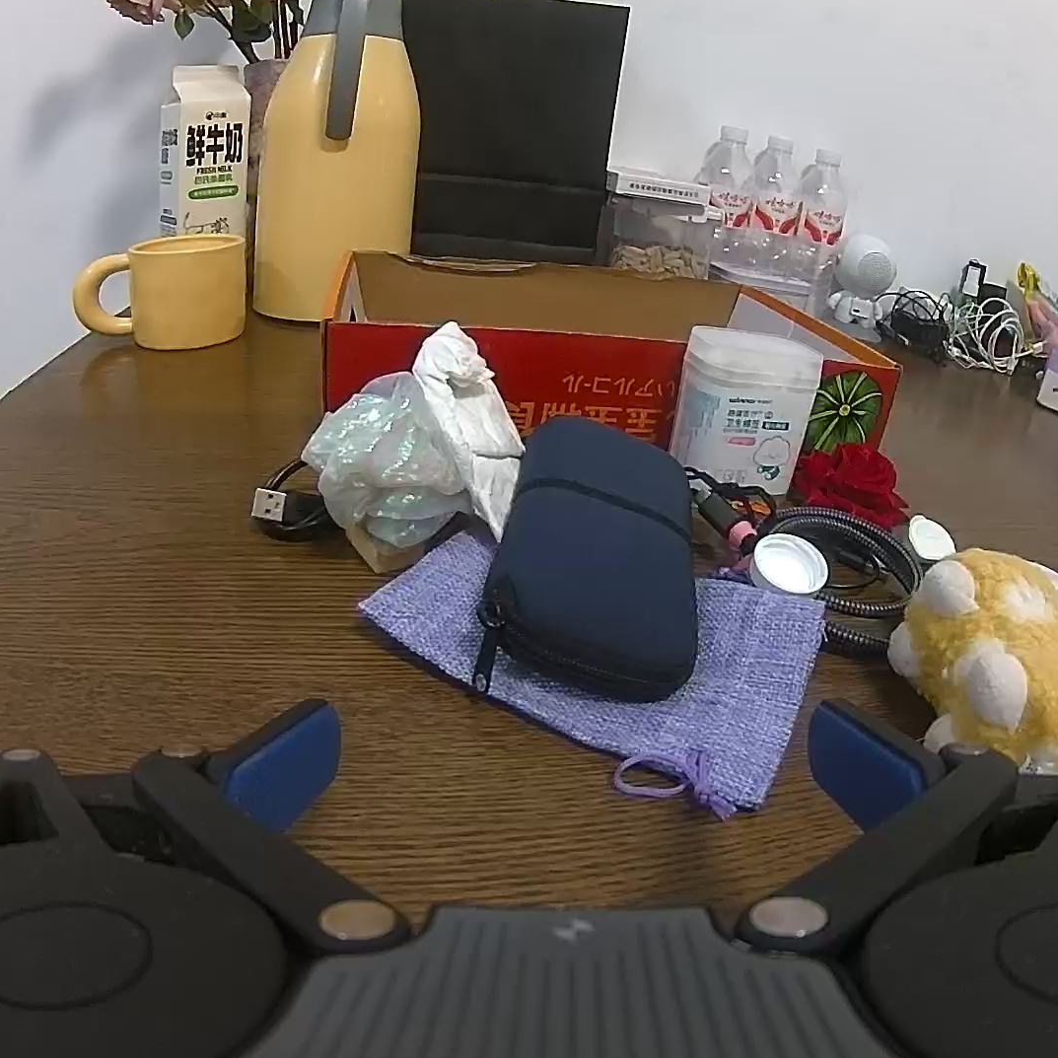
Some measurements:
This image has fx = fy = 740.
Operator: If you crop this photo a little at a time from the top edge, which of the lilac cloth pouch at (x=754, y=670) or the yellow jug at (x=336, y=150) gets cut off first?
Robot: the yellow jug
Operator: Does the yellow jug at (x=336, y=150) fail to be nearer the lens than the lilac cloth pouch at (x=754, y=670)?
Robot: yes
